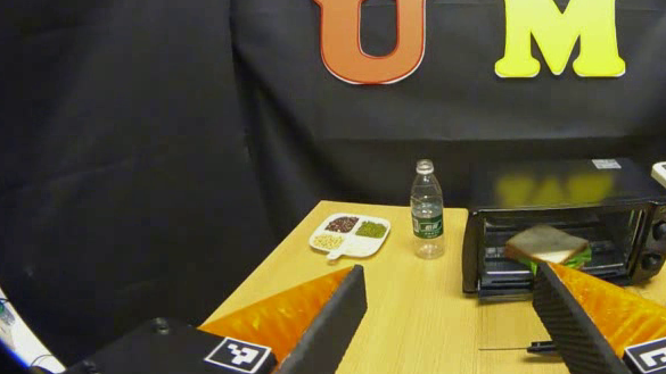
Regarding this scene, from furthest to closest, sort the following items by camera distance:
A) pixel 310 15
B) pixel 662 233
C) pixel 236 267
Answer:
1. pixel 236 267
2. pixel 310 15
3. pixel 662 233

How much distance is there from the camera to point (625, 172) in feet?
1.495

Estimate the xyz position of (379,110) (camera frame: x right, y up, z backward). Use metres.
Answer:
(0.109, 0.206, -0.848)

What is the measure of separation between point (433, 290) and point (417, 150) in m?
0.407

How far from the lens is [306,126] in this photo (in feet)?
3.045

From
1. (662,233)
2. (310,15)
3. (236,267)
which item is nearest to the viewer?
(662,233)

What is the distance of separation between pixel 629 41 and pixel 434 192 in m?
0.634

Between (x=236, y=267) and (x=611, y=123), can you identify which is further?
(x=236, y=267)

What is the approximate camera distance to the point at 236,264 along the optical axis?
98.9cm

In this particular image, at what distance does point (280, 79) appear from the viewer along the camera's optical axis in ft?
2.920

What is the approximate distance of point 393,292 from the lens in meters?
0.585

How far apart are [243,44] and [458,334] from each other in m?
0.864

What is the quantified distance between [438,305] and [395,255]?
0.165 m

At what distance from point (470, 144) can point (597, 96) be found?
1.111ft

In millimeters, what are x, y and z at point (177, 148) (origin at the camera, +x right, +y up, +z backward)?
(-377, 81, -809)

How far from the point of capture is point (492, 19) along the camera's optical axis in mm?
679

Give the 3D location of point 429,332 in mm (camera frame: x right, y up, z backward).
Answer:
(120, -248, -487)

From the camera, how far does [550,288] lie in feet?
0.387

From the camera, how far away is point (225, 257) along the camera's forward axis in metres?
0.960

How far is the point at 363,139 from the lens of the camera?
2.907ft

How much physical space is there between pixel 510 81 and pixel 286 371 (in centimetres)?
81.9

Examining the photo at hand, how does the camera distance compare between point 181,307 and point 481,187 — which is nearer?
point 481,187
